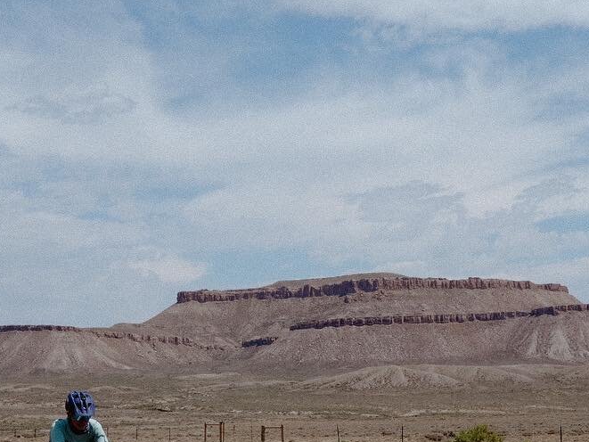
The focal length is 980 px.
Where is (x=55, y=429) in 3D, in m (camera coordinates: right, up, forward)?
(-1.97, -1.72, 7.98)

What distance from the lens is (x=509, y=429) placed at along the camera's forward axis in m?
55.1

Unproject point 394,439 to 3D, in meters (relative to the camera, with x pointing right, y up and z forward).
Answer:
(4.67, -10.26, 45.30)

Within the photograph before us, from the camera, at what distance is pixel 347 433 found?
53.1 m

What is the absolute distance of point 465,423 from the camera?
62.5 metres

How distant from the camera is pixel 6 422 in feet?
223

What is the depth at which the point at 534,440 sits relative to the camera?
42039mm

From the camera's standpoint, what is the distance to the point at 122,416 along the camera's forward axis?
254 feet

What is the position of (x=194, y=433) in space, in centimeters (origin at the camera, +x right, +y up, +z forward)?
(-556, -1187, 5394)

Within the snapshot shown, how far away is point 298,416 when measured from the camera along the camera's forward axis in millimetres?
76433

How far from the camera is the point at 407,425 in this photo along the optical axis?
203 ft

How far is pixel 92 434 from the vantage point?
807 centimetres
